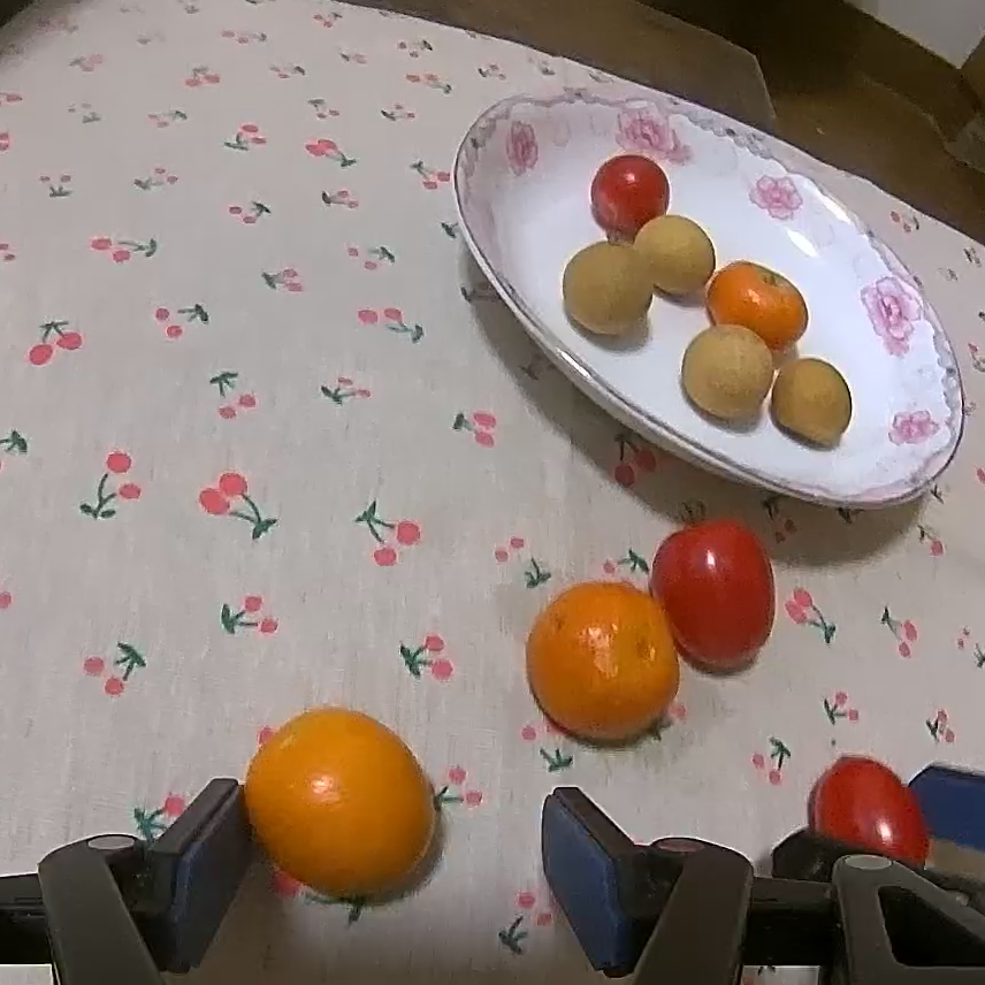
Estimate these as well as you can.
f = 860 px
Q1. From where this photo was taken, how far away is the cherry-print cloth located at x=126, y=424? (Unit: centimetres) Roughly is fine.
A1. ~20 centimetres

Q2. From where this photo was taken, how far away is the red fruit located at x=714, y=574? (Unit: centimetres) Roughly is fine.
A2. ~20 centimetres

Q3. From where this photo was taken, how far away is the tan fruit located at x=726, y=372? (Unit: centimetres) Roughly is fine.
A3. ~23 centimetres

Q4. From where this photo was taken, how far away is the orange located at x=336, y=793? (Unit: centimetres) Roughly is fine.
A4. ~14 centimetres

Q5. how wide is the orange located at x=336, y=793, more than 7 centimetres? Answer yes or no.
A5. no

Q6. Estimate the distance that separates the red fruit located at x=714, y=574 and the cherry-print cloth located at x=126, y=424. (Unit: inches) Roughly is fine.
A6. ~6 inches

